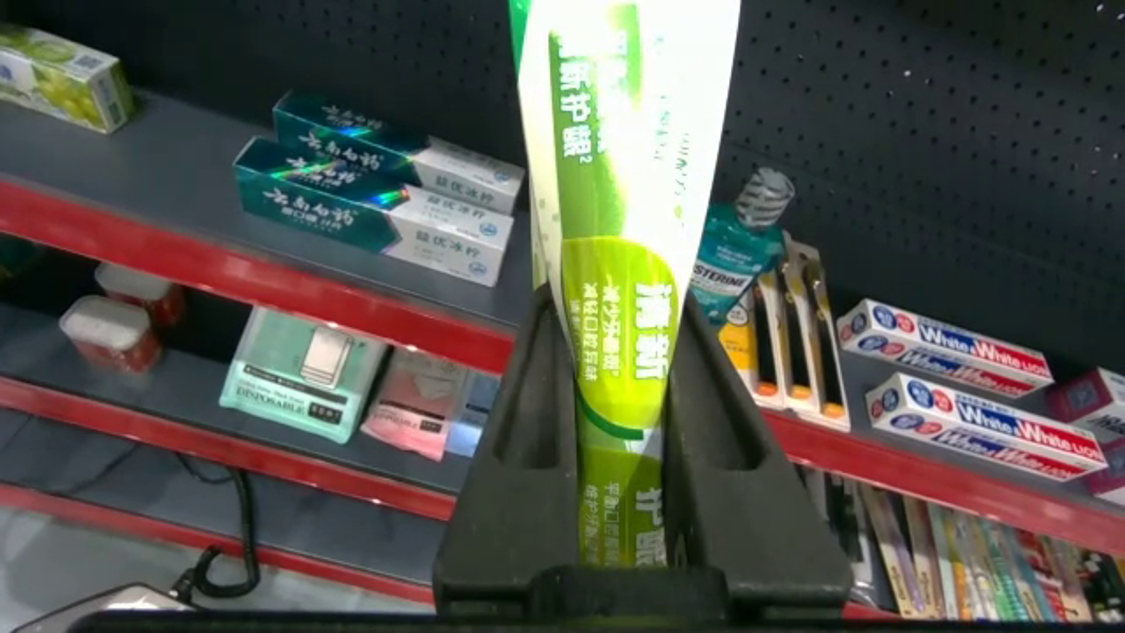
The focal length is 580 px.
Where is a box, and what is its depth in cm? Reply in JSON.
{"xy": [322, 196], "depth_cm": 45.2}
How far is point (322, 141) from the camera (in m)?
0.500
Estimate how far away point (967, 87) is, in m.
0.570
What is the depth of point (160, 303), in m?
0.794
